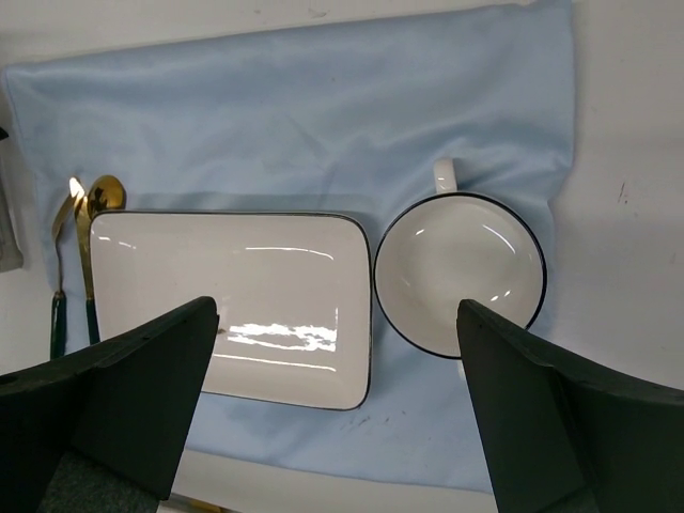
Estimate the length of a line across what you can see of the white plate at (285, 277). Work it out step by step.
Physical size ≈ 15.2 cm
Opposite edges: (229, 394), (231, 214)
Size in the image = √((231 - 229)² + (394 - 214)²) = 180 px
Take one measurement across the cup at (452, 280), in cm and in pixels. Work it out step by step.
Physical size ≈ 10.6 cm
Opposite edges: (405, 339), (510, 210)
Size in the image = √((510 - 405)² + (339 - 210)²) = 166 px
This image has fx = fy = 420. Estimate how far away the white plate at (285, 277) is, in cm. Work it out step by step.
Distance = focal length × physical size / size in the image = 420 × 15.2 / 180 = 35.5 cm
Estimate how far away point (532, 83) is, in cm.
25.9
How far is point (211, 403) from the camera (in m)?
0.383
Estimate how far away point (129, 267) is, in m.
0.365
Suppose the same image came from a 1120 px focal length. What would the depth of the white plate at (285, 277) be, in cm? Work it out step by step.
Distance = focal length × physical size / size in the image = 1120 × 15.2 / 180 = 94.6 cm
